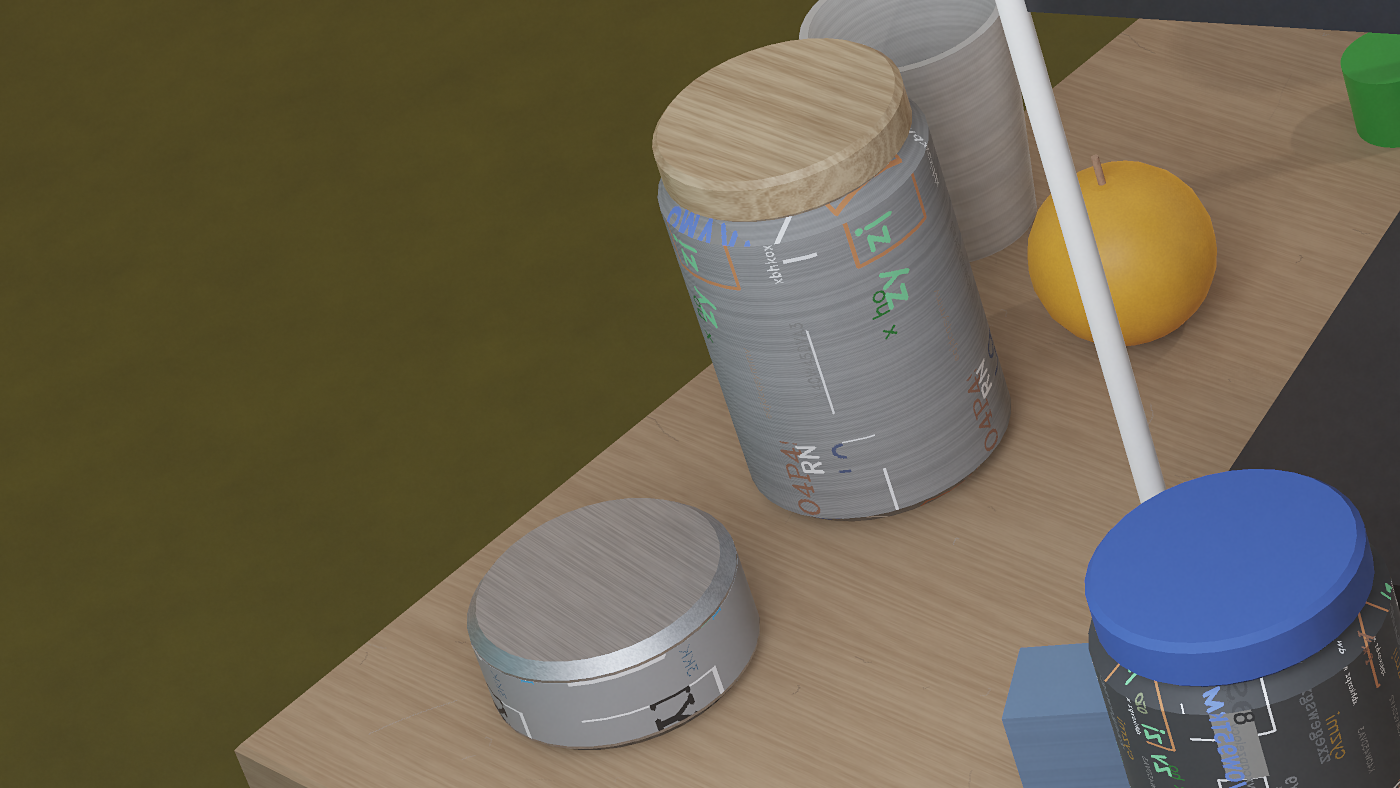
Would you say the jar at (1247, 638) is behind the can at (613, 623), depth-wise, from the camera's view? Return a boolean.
false
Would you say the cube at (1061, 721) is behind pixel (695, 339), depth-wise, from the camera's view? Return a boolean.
false
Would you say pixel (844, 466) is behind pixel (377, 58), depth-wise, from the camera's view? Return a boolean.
false
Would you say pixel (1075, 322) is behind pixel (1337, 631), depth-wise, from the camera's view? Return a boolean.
true
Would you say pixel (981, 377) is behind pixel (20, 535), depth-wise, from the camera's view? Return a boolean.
false
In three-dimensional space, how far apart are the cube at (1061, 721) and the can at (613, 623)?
about 0.16 m
